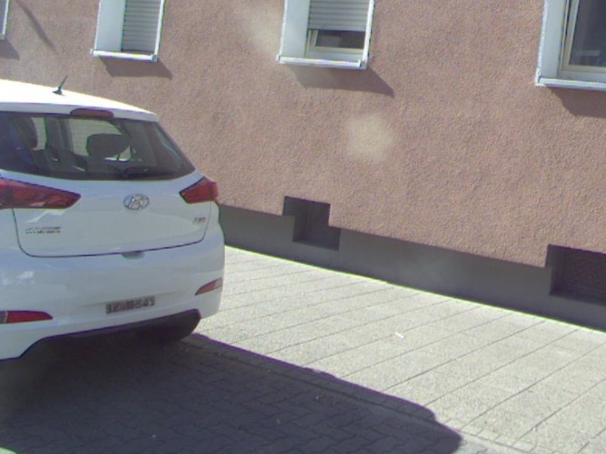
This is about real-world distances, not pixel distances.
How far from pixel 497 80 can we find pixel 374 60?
128 cm

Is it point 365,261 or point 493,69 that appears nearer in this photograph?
point 493,69

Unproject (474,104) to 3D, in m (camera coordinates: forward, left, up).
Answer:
(6.92, -1.47, 1.01)

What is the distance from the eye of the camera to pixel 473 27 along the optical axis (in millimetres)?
6911

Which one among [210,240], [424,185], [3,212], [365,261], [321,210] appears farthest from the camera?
[321,210]

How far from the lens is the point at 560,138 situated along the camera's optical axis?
641 centimetres

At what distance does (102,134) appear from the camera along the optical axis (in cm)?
478

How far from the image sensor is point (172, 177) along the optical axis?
15.7ft

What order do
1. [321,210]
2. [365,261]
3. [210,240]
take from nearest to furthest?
[210,240] < [365,261] < [321,210]

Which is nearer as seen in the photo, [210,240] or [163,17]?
[210,240]

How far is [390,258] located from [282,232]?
1326mm

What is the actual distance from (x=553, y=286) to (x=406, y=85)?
2.16 meters

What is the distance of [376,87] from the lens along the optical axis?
7.58 metres

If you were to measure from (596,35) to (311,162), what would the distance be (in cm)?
295

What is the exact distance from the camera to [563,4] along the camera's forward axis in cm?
665

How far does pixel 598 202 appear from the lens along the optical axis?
6.23m

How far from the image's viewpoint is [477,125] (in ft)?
22.7

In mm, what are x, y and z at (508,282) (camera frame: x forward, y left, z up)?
(6959, -1755, -476)

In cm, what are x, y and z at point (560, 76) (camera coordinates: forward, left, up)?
(676, -220, 124)

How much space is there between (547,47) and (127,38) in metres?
5.55

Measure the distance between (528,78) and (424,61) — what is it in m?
1.05

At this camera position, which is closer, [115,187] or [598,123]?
[115,187]

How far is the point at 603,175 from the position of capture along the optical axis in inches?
244
